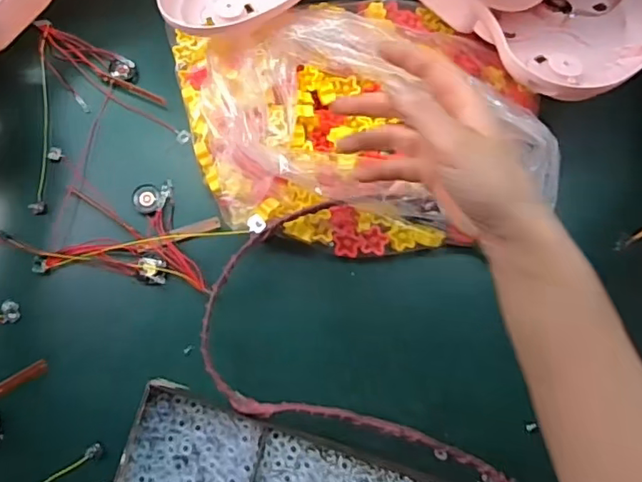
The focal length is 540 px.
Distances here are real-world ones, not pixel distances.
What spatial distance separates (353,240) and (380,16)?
23.0cm

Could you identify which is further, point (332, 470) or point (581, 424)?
point (332, 470)

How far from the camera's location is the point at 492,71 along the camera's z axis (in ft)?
1.80

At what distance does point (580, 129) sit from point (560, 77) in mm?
127

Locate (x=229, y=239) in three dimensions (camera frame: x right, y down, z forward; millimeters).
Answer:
(-90, -3, 516)

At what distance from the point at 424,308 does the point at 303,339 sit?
0.11 metres

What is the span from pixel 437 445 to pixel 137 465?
0.23 m

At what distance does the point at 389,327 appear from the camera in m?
0.52

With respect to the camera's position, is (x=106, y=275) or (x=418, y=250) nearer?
(x=106, y=275)

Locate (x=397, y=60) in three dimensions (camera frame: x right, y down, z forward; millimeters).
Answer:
(53, -131, 391)

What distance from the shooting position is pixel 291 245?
1.685ft

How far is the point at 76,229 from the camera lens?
49.5 cm

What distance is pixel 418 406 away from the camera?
50.8 centimetres

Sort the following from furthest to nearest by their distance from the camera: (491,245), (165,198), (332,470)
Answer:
(165,198)
(332,470)
(491,245)

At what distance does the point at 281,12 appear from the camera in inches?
19.04

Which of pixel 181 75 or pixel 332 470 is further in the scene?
pixel 181 75

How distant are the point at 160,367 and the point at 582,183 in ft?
1.50

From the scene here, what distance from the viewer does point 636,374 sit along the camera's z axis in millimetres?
361

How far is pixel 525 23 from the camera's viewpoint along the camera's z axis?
1.736 ft

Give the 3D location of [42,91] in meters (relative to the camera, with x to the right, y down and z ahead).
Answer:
(-0.283, -0.150, 0.497)

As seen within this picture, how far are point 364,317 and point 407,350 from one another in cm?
4.4

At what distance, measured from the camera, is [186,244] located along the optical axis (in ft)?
1.65

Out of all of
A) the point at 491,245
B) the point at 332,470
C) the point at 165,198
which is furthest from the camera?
the point at 165,198
